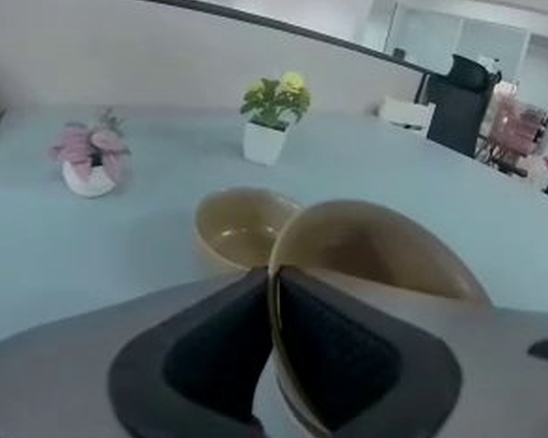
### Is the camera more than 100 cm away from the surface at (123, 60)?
No.

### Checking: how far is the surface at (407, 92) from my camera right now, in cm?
121.2 cm.

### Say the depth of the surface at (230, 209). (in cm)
28.6 cm.

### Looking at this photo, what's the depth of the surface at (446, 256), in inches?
6.0 in.

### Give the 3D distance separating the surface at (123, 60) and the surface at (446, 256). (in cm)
61.6 cm.

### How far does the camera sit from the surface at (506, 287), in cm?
31.7 cm.

